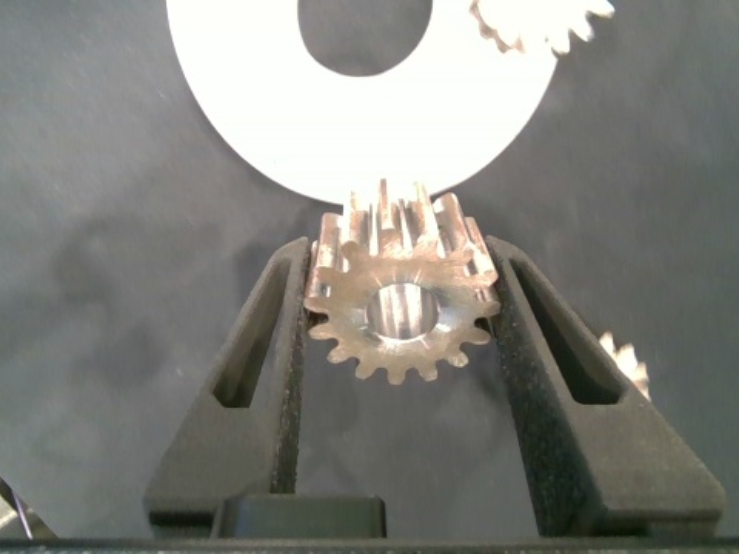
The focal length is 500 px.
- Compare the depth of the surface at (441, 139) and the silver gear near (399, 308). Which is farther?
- The surface at (441, 139).
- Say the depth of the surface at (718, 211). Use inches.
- About 7.9 in.
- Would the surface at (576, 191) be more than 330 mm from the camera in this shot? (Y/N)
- N.
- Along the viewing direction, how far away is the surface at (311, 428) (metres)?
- About 0.229 m.
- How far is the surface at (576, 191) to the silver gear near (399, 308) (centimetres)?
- About 12.3 cm.
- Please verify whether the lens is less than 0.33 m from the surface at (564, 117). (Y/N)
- Y.
